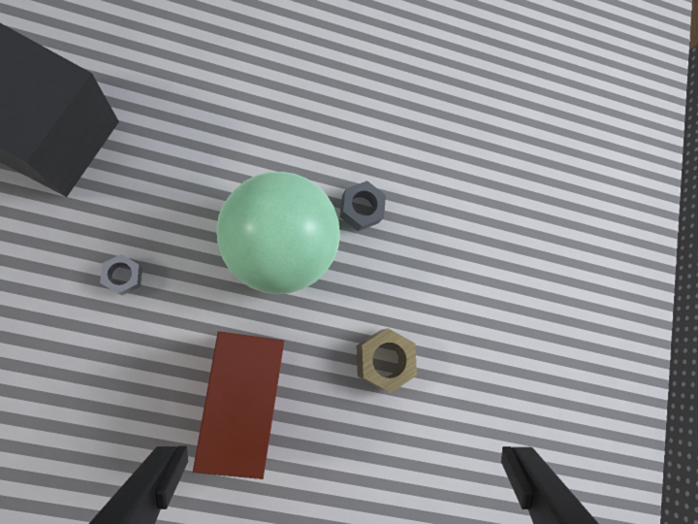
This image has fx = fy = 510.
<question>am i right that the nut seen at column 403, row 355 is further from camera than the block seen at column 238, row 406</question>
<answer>yep</answer>
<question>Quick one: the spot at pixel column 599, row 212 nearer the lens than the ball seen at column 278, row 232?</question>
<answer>nope</answer>
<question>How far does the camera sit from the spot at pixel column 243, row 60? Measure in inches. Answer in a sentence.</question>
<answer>The distance from the camera to the spot at pixel column 243, row 60 is 13.0 inches.</answer>
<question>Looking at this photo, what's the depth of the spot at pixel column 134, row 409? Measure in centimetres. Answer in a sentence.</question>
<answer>From the lens, the spot at pixel column 134, row 409 is about 28.2 centimetres away.</answer>
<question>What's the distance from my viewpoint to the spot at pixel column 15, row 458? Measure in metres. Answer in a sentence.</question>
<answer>Relative to the camera, the spot at pixel column 15, row 458 sits at a depth of 0.267 metres.</answer>
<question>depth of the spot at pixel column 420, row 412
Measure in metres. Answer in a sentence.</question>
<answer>Seen from the camera, the spot at pixel column 420, row 412 lies at a depth of 0.311 metres.</answer>
